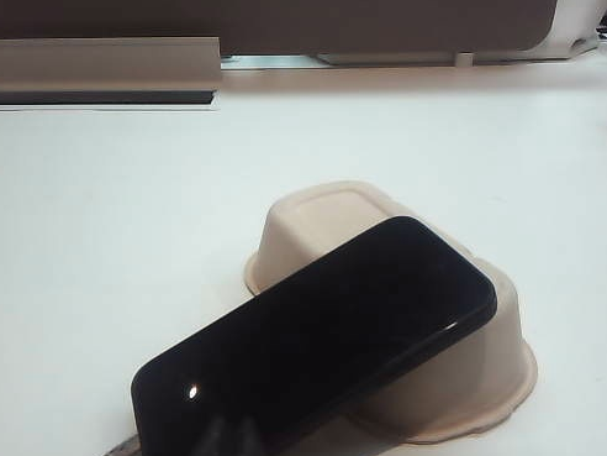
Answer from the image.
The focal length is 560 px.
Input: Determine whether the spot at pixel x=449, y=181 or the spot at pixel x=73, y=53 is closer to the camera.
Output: The spot at pixel x=449, y=181 sits closer.
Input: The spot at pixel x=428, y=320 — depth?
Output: 23.9 cm or so.
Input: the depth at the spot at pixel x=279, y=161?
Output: Looks like 52.7 cm.
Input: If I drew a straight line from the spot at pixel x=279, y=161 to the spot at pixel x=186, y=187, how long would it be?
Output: It comes to 9.3 cm.
